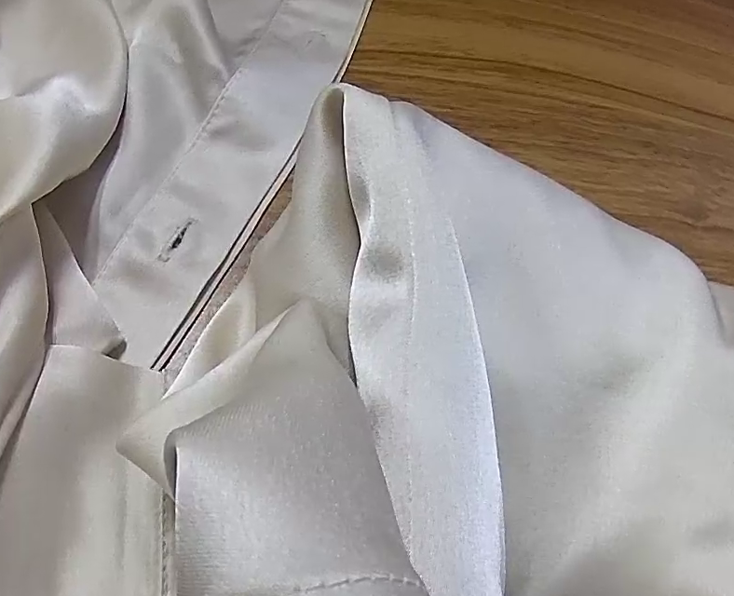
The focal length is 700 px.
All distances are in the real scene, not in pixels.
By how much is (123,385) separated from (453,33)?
0.143 m

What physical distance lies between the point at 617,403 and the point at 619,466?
0.014m

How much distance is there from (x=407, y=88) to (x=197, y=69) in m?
0.058

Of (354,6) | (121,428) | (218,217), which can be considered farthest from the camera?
(354,6)

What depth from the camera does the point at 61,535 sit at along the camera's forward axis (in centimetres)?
11.8

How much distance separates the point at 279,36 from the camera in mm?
192

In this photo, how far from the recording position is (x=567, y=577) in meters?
0.134

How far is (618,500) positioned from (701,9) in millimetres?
213

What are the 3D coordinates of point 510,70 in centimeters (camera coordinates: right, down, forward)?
(4.2, -7.1, 20.4)

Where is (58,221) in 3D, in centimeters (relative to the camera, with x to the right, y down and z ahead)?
(-7.0, -2.0, 14.9)

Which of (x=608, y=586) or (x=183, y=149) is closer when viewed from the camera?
(x=608, y=586)

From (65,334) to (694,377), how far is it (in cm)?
14.1

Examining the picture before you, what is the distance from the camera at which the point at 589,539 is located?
0.136m

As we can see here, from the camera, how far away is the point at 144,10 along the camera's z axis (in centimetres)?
17.7

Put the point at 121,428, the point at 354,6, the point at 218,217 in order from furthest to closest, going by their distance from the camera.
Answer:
the point at 354,6 → the point at 218,217 → the point at 121,428

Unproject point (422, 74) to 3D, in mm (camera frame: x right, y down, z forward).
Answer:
(15, -65, 197)

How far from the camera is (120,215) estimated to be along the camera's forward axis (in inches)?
6.04

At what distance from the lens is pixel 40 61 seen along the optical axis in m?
0.154

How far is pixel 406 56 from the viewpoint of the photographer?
0.652 ft

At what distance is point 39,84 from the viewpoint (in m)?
0.150

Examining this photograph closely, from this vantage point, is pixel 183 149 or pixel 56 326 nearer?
pixel 56 326

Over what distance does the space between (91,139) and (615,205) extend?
0.138m

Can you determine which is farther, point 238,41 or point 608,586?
point 238,41
